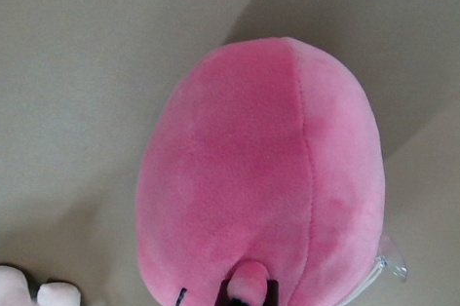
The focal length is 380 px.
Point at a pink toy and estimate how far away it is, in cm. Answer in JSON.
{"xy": [262, 185], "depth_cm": 14.6}
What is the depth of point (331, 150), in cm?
15.5
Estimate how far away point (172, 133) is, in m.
0.158
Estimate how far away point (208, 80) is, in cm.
16.0
